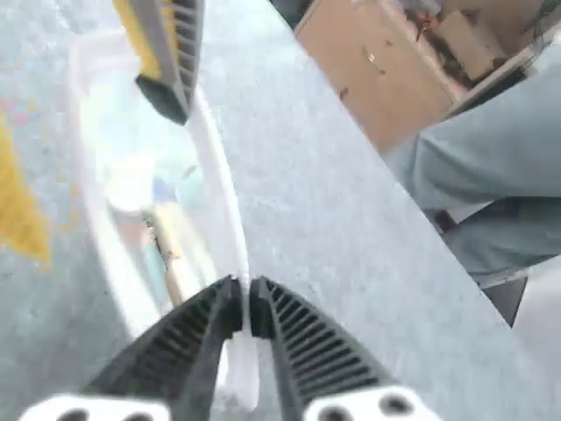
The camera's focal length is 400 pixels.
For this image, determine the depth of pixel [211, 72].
It's roughly 39.5 centimeters from the lens.
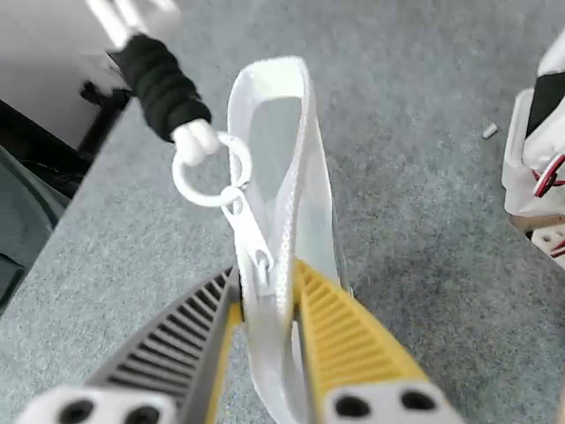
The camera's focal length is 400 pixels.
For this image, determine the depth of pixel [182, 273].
It's roughly 42.7 centimeters from the lens.
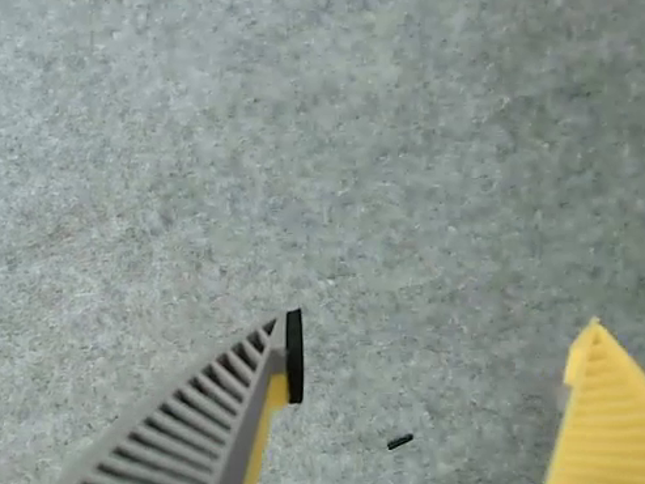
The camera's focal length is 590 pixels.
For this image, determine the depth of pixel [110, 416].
It's roughly 29.4 centimeters from the lens.
